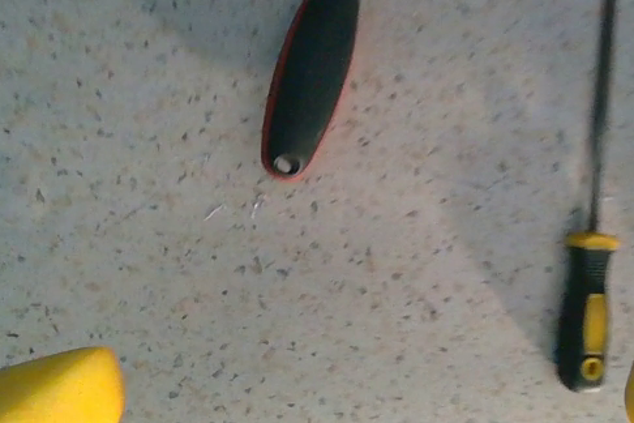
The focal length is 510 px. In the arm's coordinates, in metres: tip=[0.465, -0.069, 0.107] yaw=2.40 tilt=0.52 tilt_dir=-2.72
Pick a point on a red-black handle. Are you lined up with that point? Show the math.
Red-black handle: at (309, 76)
Going straight down, the gripper lands at: (317, 287)
Offset right in the image ≈ -0.005 m
Offset up in the image ≈ 0.071 m
Image right, in the arm's axes = (cos(yaw), sin(yaw)) = (cos(2.40), sin(2.40)) = (-0.737, 0.675)
Image up, in the arm's axes = (-sin(yaw), cos(yaw)) = (-0.675, -0.737)
Move = offset right × image right + offset up × image up = -0.005 × (-0.737, 0.675) + 0.071 × (-0.675, -0.737) = (-0.044, -0.056) m
New position = tip + move = (0.465, -0.069) + (-0.044, -0.056) = (0.421, -0.125) m
Length of the move = √((-0.044)² + (-0.056)²) = 0.071 m
Lined up (within 0.02 m)? 0.071 ≥ 0.02, so no
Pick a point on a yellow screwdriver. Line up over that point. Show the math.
Yellow screwdriver: at (587, 298)
Going straight down, the gripper lands at: (317, 287)
Offset right in the image ≈ 0.100 m
Offset up in the image ≈ -0.005 m
Image right, in the arm's axes = (cos(yaw), sin(yaw)) = (cos(2.40), sin(2.40)) = (-0.737, 0.675)
Image up, in the arm's axes = (-sin(yaw), cos(yaw)) = (-0.675, -0.737)
Move = offset right × image right + offset up × image up = 0.100 × (-0.737, 0.675) + (-0.005) × (-0.675, -0.737) = (-0.070, 0.071) m
New position = tip + move = (0.465, -0.069) + (-0.070, 0.071) = (0.395, 0.002) m
Length of the move = √((-0.070)² + 0.071²) = 0.100 m
Lined up before moving (within 0.02 m)? 0.100 ≥ 0.02, so no
